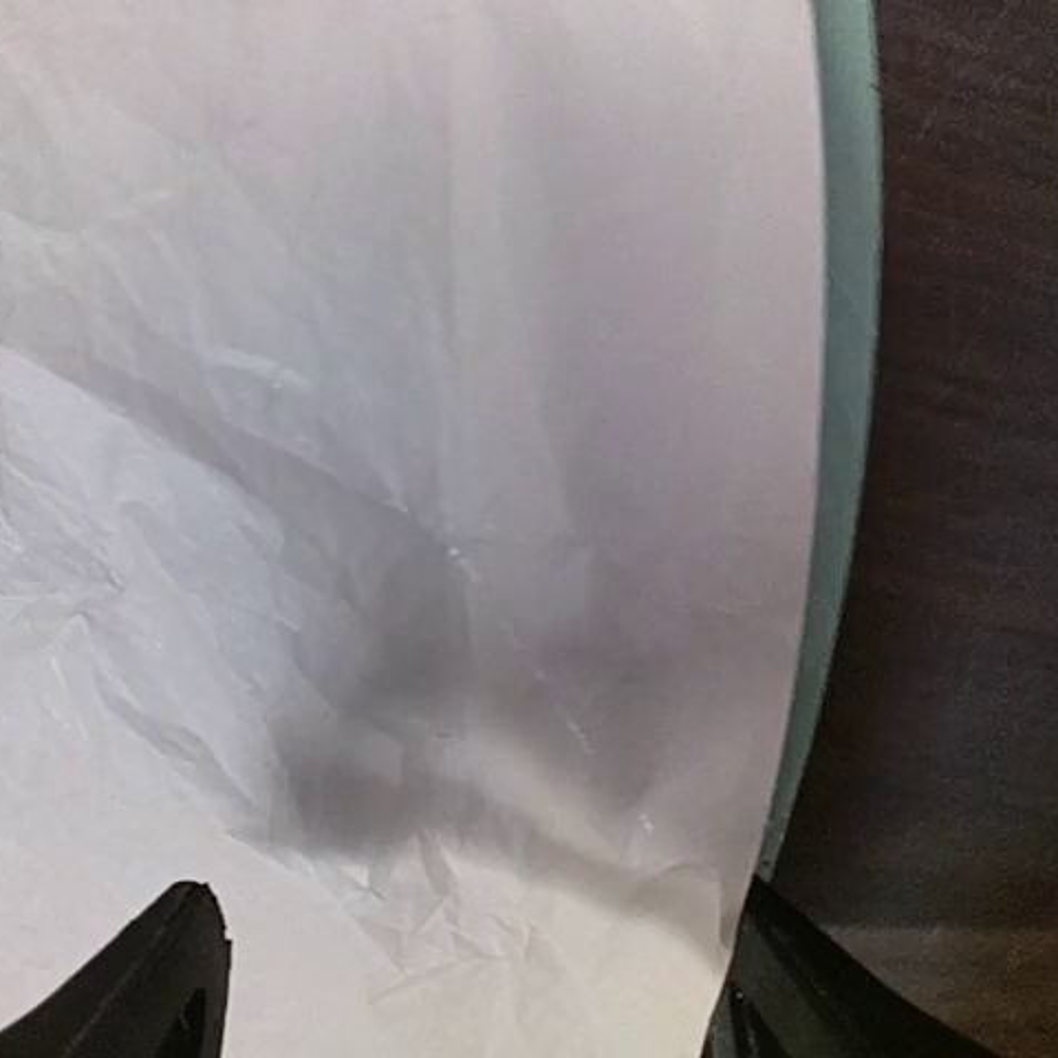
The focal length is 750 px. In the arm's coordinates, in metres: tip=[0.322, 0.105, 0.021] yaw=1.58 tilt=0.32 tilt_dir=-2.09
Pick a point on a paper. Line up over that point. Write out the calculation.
Paper: at (278, 406)
Where the gripper would land: (484, 879)
Gap right in the picture ≈ -0.023 m
Gap up in the picture ≈ 0.068 m
Picture right, in the arm's axes = (cos(yaw), sin(yaw)) = (cos(1.58), sin(1.58)) = (-0.009, 1.000)
Picture up, in the arm's axes = (-sin(yaw), cos(yaw)) = (-1.000, -0.009)
Move = gap right × picture right + gap up × picture up = -0.023 × (-0.009, 1.000) + 0.068 × (-1.000, -0.009) = (-0.068, -0.024) m
Target = tip + move = (0.322, 0.105) + (-0.068, -0.024) = (0.254, 0.081) m
Length of the move = √((-0.068)² + (-0.024)²) = 0.072 m
Lined up before the move (within 0.02 m)? 0.072 ≥ 0.02, so no
